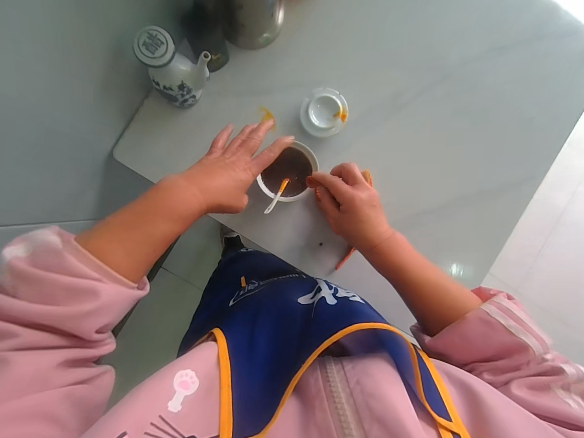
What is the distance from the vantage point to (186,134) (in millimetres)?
435

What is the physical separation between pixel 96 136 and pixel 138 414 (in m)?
0.429

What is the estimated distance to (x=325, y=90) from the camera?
0.431 m

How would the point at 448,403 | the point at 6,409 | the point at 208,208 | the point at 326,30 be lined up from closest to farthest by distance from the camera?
the point at 6,409, the point at 448,403, the point at 208,208, the point at 326,30

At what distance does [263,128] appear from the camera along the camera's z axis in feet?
1.129

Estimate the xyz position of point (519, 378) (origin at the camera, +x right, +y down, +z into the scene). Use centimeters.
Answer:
(20.6, 14.5, 23.2)

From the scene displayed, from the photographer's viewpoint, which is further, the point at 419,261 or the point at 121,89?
the point at 121,89

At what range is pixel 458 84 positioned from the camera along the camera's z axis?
46.9 cm

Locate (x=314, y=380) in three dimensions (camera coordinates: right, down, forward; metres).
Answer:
(0.016, 0.117, 0.185)

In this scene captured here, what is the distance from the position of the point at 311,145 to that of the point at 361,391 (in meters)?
0.401

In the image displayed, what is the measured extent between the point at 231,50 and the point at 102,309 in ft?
1.456

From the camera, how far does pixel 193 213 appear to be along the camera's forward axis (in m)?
0.262

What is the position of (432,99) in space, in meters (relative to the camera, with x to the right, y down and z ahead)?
(0.257, -0.218, 0.468)

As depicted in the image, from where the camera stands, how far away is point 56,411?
177 millimetres

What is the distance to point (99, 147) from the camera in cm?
42.8

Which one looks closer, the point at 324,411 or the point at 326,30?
the point at 324,411

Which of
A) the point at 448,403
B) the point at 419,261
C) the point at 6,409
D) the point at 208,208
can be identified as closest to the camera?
the point at 6,409

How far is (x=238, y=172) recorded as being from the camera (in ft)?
1.003

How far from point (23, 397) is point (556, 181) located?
6.511ft

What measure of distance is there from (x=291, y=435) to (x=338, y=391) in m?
0.040

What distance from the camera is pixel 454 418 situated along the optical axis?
0.185 meters

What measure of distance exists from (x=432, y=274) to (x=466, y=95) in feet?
1.224

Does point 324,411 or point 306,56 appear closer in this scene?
point 324,411
